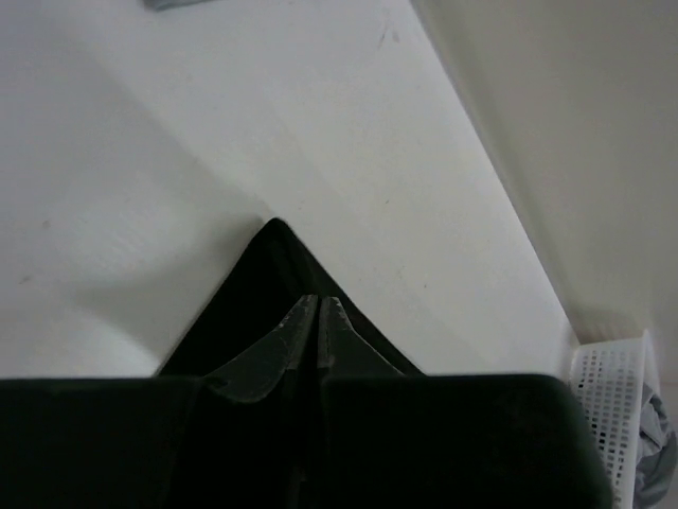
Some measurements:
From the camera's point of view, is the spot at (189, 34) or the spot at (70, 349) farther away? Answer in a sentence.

Of the spot at (70, 349) and the spot at (189, 34), the one sitting further away is the spot at (189, 34).

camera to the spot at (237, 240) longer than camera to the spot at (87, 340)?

Yes.

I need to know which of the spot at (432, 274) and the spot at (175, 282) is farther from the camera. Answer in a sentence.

Measured from the camera, the farther of the spot at (432, 274) and the spot at (175, 282) is the spot at (432, 274).

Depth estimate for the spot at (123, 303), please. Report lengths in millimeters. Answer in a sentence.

In this image, the depth of the spot at (123, 303) is roughly 196 mm.

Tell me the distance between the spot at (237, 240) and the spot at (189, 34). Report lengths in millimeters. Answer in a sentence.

The distance from the spot at (237, 240) to the spot at (189, 34) is 114 mm.

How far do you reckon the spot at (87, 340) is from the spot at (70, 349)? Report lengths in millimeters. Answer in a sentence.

Taking depth into account, the spot at (87, 340) and the spot at (70, 349) are 7 mm apart.

